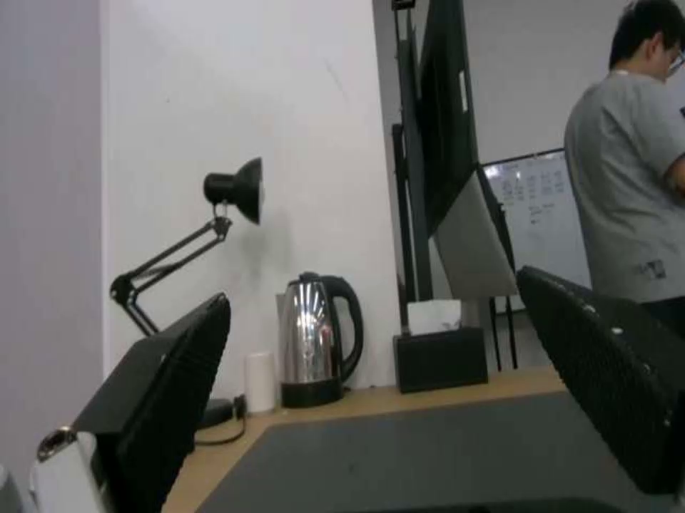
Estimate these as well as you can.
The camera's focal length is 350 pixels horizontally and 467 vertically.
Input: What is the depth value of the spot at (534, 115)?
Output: Approx. 289 cm.
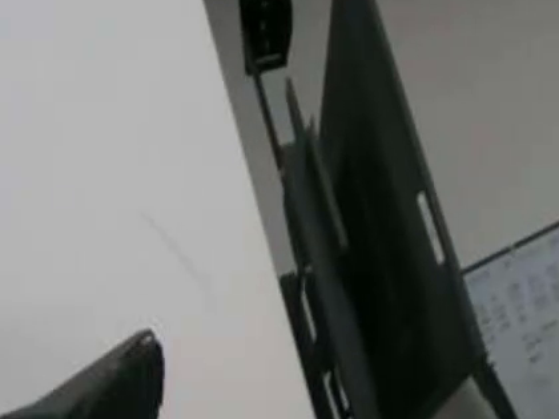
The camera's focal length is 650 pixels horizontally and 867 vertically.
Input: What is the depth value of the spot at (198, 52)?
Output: Approx. 98 cm.
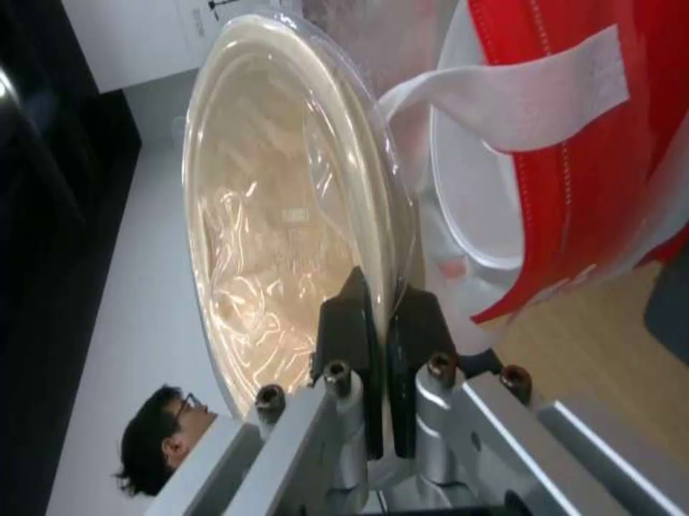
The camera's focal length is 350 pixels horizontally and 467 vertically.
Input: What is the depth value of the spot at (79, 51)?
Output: Approx. 373 cm.
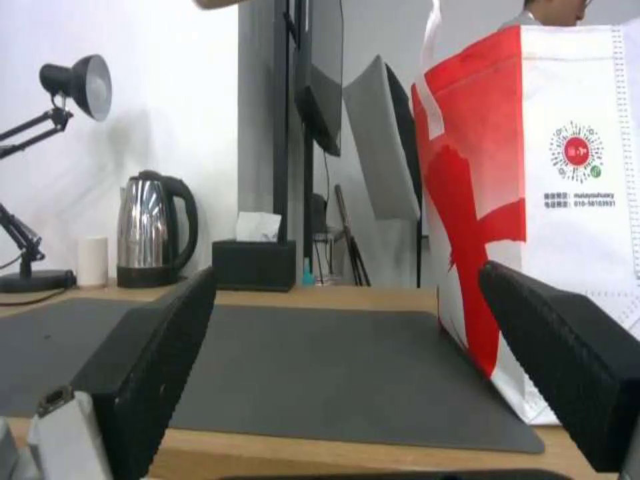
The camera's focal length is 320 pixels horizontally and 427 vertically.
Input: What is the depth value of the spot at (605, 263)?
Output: Approx. 28 cm.
